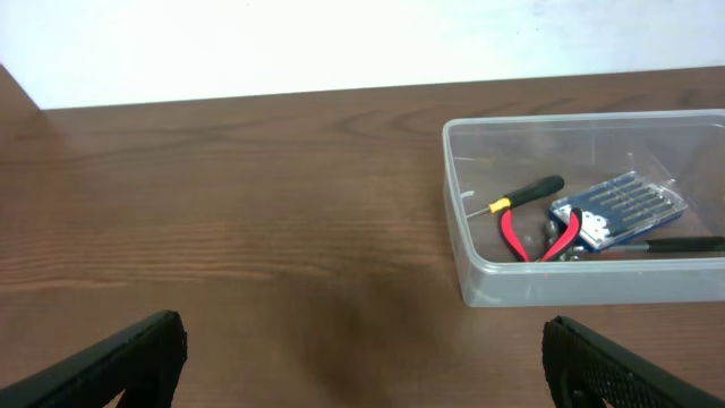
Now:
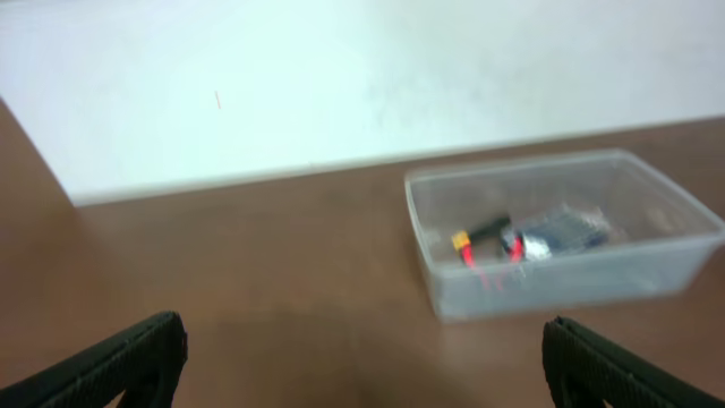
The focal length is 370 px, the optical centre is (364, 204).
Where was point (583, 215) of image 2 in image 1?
[650, 181]
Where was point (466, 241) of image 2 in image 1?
[505, 202]
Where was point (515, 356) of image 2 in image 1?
hidden
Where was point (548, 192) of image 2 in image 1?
[618, 150]
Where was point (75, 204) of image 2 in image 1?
[40, 106]
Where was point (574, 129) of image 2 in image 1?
[651, 60]
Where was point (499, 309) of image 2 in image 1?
[542, 301]
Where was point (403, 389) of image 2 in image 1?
[419, 383]
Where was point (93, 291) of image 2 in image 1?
[64, 223]
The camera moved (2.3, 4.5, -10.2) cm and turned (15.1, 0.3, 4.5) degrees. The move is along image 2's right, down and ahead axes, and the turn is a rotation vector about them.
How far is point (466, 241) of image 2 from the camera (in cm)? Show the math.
Same point in image 1: (505, 202)
Lens distortion: small
With the camera's turn undone = (505, 202) rotated by (-15.1, -0.3, -4.5) degrees = (510, 290)
Parallax in y = 290 - 241 = 49 px
Pixels from centre = 290 - 204 = 86 px
Depth = (focal length · move down - pixels from centre · move ahead) / parallax = (370 · 4.5 - 86 · (-10.2)) / 49 = (1665 - (-877.2)) / 49 = 2542.2 / 49 = 51.9 cm
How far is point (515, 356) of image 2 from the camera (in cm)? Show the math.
Same point in image 1: hidden, so can't triangulate
Depth by eye ≈ 38.8 cm
